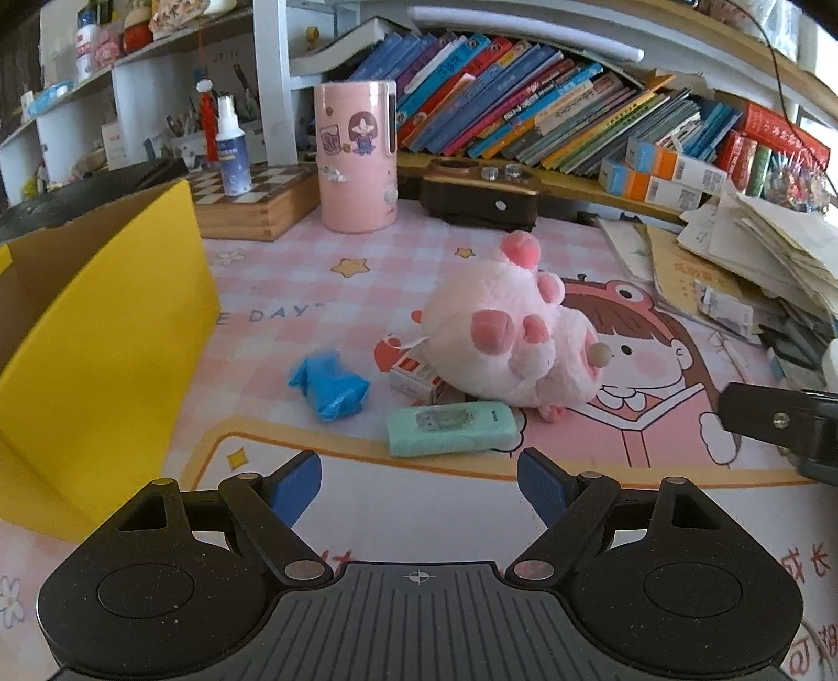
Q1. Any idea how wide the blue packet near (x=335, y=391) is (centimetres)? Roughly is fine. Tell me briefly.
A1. The span of the blue packet near (x=335, y=391) from edge to edge is 3cm.

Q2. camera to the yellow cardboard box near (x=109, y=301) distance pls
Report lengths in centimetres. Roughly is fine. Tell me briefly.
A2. The yellow cardboard box near (x=109, y=301) lies at roughly 14cm from the camera.

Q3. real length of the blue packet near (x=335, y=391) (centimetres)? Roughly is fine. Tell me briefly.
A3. The object referred to as the blue packet near (x=335, y=391) is roughly 4cm long.

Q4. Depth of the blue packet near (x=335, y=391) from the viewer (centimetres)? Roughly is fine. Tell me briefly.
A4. The blue packet near (x=335, y=391) is at a depth of 20cm.

